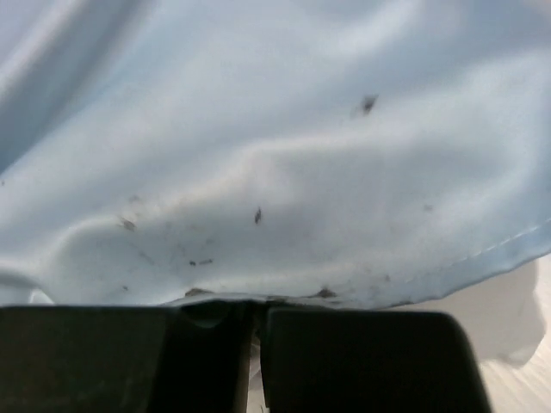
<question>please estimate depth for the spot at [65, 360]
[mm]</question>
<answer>30 mm</answer>
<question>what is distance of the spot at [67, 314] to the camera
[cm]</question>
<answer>3.3 cm</answer>
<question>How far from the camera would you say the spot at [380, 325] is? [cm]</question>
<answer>3.3 cm</answer>
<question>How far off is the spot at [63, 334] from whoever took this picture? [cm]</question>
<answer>3.2 cm</answer>
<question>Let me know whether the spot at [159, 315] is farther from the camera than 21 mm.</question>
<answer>yep</answer>
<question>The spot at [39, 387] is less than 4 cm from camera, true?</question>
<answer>yep</answer>
